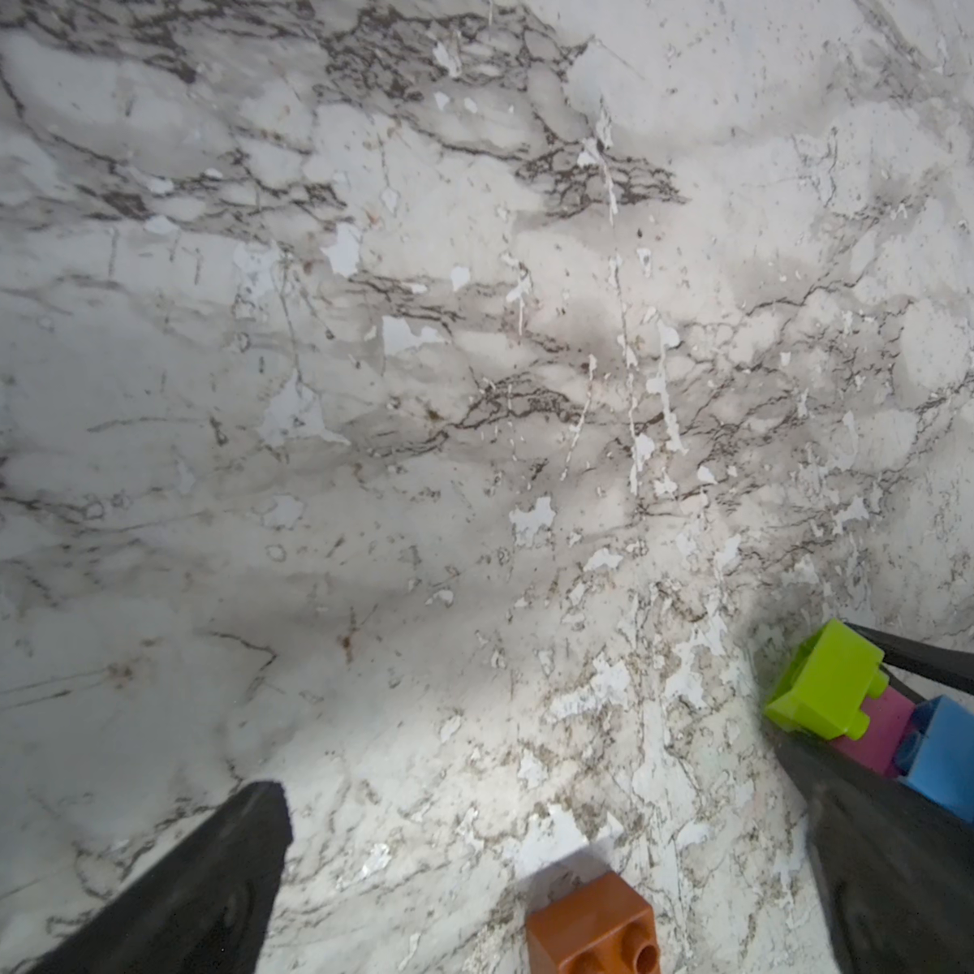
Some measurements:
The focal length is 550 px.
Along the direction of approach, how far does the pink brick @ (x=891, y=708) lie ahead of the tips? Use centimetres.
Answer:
approximately 7.0 centimeters
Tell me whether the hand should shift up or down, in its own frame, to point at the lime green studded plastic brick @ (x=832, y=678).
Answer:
down
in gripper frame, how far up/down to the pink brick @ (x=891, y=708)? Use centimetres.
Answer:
down by 5.2 centimeters
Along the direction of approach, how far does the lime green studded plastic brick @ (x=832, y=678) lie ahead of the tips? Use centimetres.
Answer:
approximately 7.3 centimeters
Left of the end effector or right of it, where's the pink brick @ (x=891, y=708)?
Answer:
right
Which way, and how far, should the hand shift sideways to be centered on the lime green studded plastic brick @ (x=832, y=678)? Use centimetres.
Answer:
right by 9.6 centimeters
